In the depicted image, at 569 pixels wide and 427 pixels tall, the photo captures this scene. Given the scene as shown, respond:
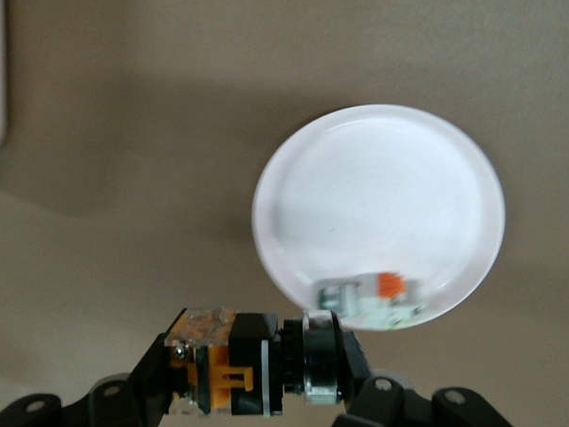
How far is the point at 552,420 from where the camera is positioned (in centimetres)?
32.3

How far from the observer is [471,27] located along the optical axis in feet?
0.779

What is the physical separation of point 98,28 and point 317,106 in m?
0.188

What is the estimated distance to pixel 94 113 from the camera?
1.043 ft

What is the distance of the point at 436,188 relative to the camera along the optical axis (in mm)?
272

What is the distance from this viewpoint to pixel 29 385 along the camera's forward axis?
1.558 feet

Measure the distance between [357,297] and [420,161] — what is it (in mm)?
115

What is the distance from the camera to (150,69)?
0.294m

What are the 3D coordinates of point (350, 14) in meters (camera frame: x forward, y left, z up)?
(0.250, -0.045, 0.136)

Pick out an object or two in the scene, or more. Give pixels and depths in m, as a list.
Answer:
- pink plate (379, 200): 0.285 m
- orange switch (231, 363): 0.124 m

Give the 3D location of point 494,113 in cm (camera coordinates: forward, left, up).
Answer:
(25.1, -14.4, 6.9)

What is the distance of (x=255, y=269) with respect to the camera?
33.7 centimetres

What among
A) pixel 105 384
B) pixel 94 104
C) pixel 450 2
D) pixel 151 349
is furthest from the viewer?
pixel 94 104

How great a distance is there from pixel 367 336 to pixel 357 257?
0.271 ft

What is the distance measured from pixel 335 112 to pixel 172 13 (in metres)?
0.146

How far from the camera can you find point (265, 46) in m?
0.269

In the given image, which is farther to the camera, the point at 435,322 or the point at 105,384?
the point at 435,322

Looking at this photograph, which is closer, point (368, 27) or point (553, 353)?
point (368, 27)
